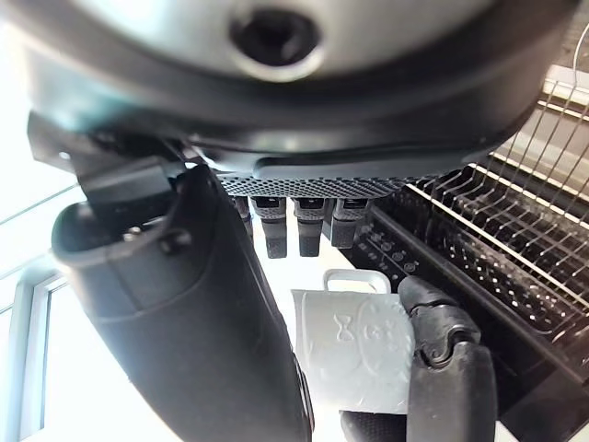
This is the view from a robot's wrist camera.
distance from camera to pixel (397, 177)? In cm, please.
Approximately 6.8 cm
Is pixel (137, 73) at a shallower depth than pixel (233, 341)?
Yep
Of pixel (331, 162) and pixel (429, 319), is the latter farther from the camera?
Yep
